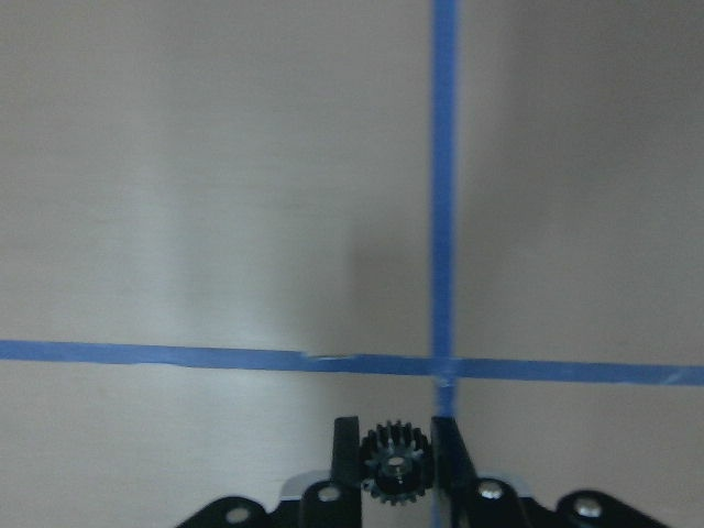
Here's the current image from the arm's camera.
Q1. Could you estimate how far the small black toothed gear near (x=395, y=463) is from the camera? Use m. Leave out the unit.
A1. 0.134

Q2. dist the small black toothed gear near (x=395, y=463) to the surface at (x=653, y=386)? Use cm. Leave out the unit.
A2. 16.0

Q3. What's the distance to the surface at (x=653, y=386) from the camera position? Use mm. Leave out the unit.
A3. 233

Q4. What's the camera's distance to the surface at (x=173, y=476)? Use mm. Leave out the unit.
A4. 253

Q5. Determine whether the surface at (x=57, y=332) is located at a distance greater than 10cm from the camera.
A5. yep

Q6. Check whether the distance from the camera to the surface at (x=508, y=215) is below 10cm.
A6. nope

